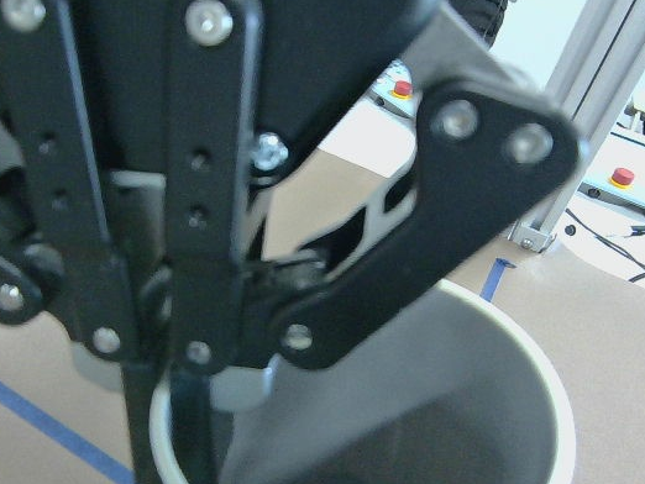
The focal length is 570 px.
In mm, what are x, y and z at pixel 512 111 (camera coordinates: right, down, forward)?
(22, -15, 67)

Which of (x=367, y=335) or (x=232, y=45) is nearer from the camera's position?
(x=232, y=45)

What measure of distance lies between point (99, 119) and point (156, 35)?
1.4cm

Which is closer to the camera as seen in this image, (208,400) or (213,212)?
(213,212)

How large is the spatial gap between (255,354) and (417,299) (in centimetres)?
2.8

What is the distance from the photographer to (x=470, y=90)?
0.219 feet

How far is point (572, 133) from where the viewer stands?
6.8 centimetres

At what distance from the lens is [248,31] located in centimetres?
6.4

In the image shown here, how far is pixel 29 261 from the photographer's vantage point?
8.7cm

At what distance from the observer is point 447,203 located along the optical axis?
74 mm

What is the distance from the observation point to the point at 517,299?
0.502 metres

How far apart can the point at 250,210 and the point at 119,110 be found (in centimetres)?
2.2

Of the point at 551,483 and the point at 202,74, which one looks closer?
the point at 202,74

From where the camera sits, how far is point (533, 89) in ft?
0.228

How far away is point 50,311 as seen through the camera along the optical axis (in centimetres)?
9.2

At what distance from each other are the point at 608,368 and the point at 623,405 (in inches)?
1.35

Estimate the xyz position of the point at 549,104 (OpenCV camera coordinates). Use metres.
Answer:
(0.026, -0.016, 0.067)

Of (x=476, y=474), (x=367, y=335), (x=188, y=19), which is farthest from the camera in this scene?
(x=476, y=474)

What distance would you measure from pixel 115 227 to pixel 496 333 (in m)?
0.081

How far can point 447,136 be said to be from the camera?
7.0 centimetres

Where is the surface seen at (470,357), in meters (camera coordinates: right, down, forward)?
(0.033, 0.026, 0.130)

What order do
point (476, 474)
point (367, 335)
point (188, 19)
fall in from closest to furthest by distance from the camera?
point (188, 19) → point (367, 335) → point (476, 474)

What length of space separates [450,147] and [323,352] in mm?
38
